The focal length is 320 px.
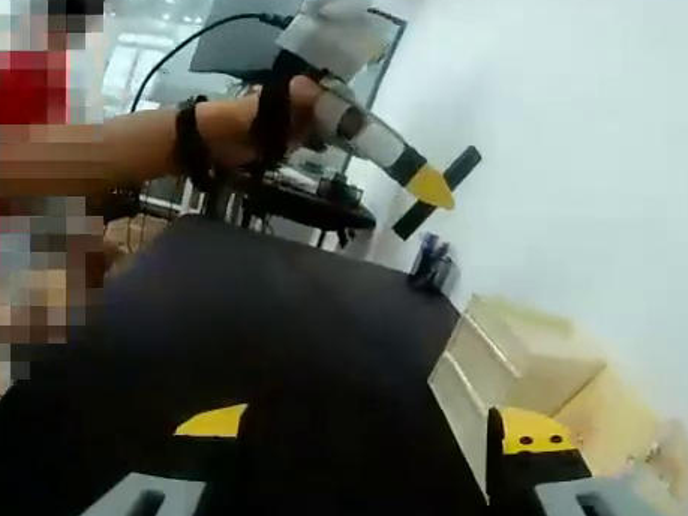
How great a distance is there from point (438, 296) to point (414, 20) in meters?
2.298

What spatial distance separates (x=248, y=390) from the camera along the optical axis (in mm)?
297

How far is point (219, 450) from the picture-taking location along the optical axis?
7.6cm

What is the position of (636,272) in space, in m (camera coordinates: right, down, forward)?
(0.403, 0.018, 0.302)

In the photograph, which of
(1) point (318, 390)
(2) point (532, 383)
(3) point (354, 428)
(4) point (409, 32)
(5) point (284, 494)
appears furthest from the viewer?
(4) point (409, 32)

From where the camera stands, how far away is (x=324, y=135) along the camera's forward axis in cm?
20.0

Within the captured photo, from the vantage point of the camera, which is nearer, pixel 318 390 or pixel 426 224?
pixel 318 390

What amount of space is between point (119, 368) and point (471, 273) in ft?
2.318

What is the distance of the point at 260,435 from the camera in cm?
24.9

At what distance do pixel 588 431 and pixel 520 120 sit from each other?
679 millimetres

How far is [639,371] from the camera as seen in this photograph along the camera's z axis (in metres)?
0.258

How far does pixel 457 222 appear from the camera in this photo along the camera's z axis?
817 millimetres

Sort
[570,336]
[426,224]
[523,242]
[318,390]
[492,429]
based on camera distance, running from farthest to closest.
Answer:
[426,224] → [523,242] → [570,336] → [318,390] → [492,429]

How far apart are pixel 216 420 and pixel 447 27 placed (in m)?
1.749

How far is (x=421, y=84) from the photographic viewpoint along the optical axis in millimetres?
1384

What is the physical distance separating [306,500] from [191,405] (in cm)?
13.5

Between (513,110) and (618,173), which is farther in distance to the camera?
(513,110)

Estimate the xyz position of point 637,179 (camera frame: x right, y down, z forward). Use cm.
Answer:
(43.8, -12.5, 31.4)

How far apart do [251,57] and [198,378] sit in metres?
0.694

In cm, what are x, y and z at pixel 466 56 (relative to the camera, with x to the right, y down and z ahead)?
(44.9, -78.2, 97.4)

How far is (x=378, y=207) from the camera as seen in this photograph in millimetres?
1528

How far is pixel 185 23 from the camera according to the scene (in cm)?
196.4

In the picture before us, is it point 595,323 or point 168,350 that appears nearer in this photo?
point 168,350
